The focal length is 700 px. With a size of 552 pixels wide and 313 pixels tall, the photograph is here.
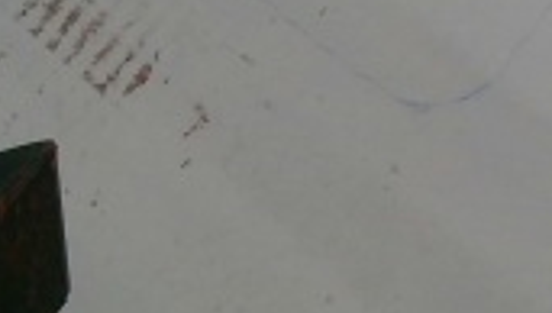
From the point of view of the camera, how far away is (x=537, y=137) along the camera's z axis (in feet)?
0.90

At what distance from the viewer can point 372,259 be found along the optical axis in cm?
26.8

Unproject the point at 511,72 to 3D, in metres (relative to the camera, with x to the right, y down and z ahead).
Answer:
(0.096, -0.034, 0.283)

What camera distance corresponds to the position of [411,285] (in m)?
0.26

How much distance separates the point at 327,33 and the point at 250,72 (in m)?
0.04

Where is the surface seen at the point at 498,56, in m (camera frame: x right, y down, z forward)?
(0.092, -0.041, 0.286)

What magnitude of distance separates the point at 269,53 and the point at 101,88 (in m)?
0.07

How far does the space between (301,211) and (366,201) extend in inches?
1.00

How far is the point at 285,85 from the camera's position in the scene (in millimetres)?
291

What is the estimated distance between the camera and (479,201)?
0.886ft

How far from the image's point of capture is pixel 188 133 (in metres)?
0.29

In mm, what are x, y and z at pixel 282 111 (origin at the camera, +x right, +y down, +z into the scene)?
(3, -19, 288)

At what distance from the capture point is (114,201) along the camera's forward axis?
28.4cm

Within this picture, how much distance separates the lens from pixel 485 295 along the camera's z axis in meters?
0.26

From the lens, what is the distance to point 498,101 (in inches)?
11.03
